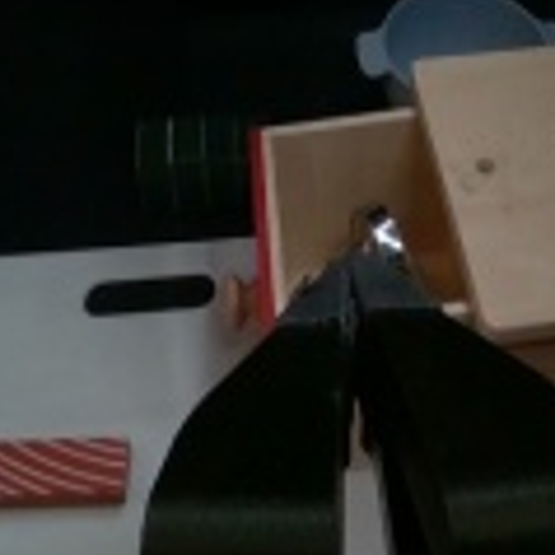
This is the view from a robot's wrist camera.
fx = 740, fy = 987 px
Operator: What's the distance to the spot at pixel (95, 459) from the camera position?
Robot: 40.0cm
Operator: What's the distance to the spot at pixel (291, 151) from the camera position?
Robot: 41.1cm
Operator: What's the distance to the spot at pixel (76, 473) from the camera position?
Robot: 39.6cm
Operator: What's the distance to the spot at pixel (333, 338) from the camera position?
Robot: 10.8cm
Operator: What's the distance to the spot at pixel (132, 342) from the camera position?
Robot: 45.5cm
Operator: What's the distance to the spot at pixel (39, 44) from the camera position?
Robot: 65.4cm
